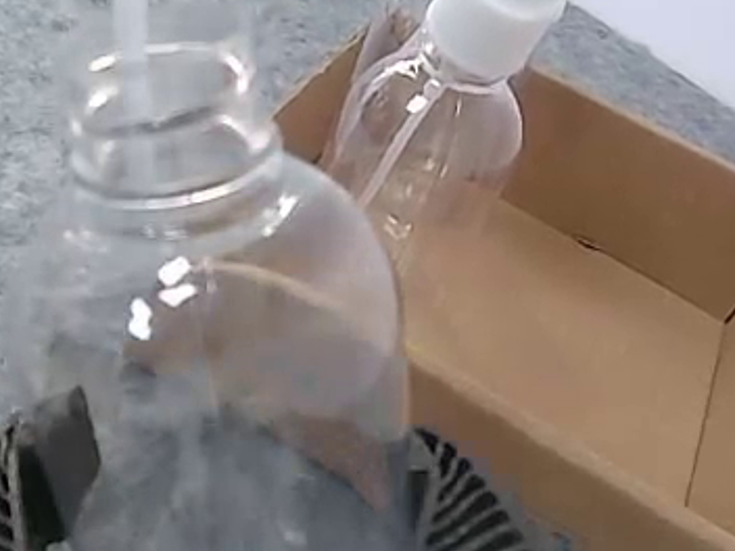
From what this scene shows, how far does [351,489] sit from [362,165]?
0.12m

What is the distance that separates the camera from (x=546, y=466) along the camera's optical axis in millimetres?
208

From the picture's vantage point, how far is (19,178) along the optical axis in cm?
28.4

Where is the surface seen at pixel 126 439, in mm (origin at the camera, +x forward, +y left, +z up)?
(120, 31, -21)

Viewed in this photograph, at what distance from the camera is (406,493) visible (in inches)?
4.65

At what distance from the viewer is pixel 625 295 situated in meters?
0.34

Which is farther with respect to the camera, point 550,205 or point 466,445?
point 550,205

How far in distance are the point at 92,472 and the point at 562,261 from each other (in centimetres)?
25.3

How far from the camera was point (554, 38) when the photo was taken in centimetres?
47.3

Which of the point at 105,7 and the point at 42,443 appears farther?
the point at 105,7

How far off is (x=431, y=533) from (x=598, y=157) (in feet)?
0.82

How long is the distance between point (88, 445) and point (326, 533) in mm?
31

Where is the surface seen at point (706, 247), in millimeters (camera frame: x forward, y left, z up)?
(335, -115, 10)

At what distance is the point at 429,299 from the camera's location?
1.006 feet

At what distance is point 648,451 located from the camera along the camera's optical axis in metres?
0.29

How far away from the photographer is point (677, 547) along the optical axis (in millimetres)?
205

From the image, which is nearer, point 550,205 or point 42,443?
point 42,443
